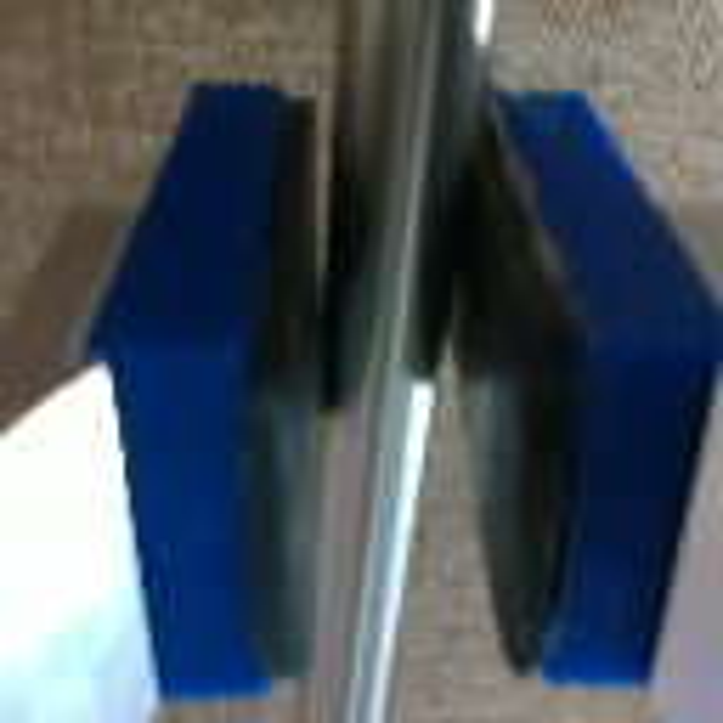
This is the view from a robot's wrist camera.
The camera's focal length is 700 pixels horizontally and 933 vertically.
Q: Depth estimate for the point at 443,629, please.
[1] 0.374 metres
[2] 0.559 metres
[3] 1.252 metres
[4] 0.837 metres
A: [1] 0.374 metres
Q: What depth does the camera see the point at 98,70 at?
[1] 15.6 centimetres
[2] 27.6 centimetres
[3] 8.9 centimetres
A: [2] 27.6 centimetres
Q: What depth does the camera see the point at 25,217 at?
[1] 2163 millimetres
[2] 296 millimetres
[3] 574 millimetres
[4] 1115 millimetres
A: [2] 296 millimetres
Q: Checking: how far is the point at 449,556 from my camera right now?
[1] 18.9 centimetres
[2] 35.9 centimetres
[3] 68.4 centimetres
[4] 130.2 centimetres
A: [2] 35.9 centimetres
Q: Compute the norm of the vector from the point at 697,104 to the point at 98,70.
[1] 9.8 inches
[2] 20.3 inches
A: [1] 9.8 inches
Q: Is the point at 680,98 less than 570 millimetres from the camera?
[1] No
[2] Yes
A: [2] Yes
